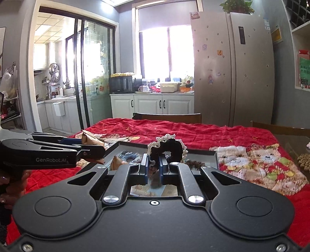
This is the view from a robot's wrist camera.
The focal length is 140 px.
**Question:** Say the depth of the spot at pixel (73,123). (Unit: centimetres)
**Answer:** The spot at pixel (73,123) sits about 253.9cm away.

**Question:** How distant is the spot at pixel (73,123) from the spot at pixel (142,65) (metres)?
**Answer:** It comes to 1.736m.

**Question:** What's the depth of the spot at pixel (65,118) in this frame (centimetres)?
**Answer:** That's 264.3cm.

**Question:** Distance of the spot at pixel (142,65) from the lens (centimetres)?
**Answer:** It's about 243.9cm away.

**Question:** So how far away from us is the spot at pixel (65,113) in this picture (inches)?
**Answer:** That's 102.7in.

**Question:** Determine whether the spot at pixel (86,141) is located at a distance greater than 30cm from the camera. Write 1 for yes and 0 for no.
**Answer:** 0

